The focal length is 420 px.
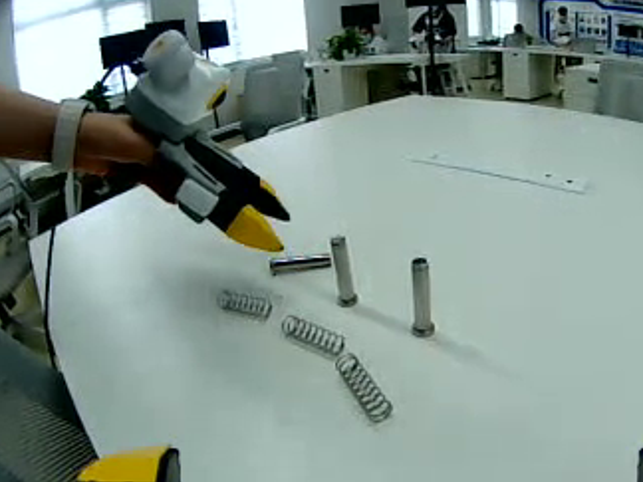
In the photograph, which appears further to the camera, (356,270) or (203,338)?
(356,270)

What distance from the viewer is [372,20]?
17.998ft

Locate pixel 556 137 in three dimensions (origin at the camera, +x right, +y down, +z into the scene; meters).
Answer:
(0.456, -0.213, 0.711)

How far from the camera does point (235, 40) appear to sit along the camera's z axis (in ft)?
15.809

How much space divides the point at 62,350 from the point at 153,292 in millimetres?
119

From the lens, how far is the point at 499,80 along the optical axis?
5.498 meters

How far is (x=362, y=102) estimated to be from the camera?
420.3cm

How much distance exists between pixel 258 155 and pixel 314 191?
0.297m

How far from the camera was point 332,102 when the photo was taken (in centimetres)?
408.8

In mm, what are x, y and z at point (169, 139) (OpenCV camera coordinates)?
(-128, -82, 322)

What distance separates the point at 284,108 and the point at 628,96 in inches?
75.58

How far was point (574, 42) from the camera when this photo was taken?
16.709 feet

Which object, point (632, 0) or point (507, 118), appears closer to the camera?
point (507, 118)

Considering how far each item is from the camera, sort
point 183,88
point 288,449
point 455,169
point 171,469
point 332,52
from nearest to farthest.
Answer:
point 171,469
point 288,449
point 183,88
point 455,169
point 332,52

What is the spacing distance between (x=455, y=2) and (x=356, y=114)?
9.858 feet

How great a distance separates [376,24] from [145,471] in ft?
20.761

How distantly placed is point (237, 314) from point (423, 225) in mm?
225

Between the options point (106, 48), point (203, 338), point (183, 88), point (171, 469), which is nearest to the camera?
point (171, 469)

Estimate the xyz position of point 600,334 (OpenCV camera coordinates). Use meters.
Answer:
(0.202, 0.069, 0.250)

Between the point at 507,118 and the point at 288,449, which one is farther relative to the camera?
the point at 507,118

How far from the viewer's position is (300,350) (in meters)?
0.304

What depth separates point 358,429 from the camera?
0.229 metres

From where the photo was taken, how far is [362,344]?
0.975 feet
